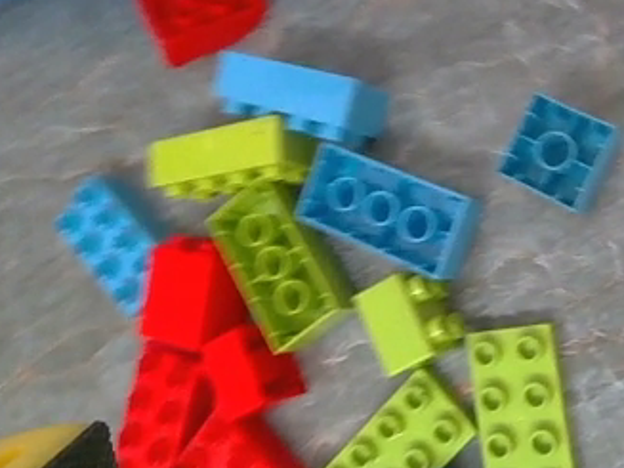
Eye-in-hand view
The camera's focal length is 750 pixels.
[request] To get the loose legos at (283, 266) over to the lime brick at (521, 417), would it have to go right or left in the image?
[reply] right
[request] in the photo, does the loose legos at (283, 266) have to go down or up to get to the lime brick at (521, 417)?
[reply] down
